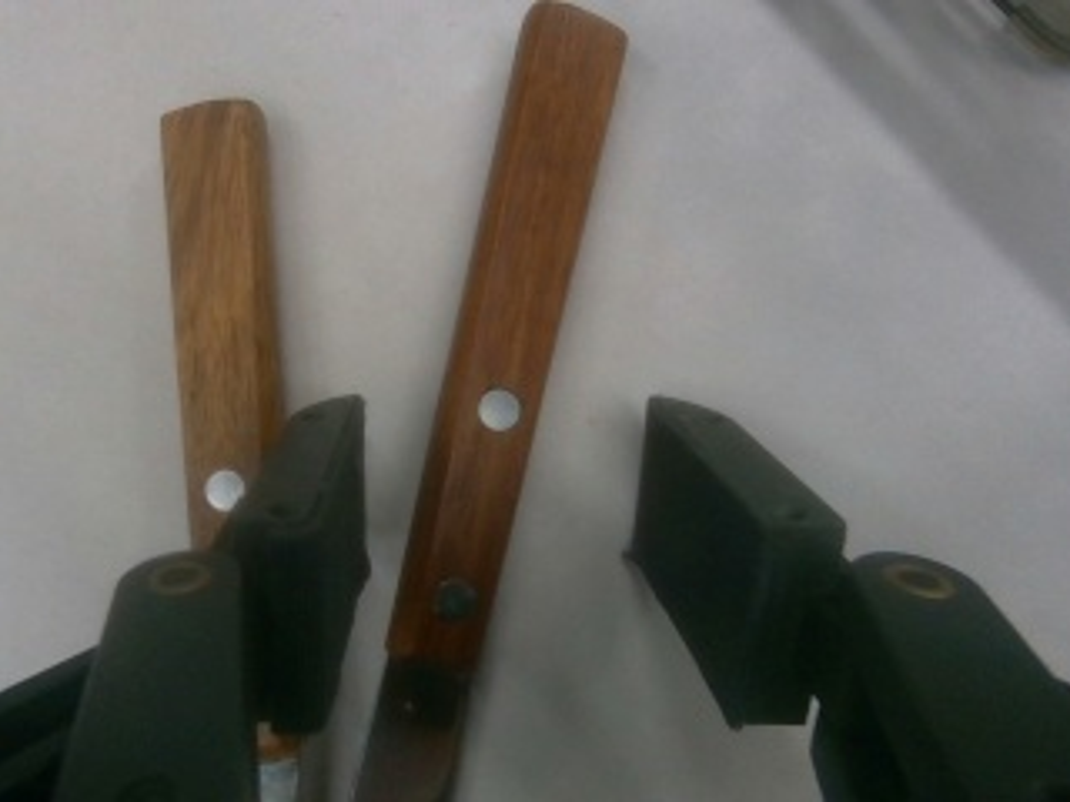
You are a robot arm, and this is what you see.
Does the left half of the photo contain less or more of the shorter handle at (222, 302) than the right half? more
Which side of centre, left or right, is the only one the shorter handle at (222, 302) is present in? left
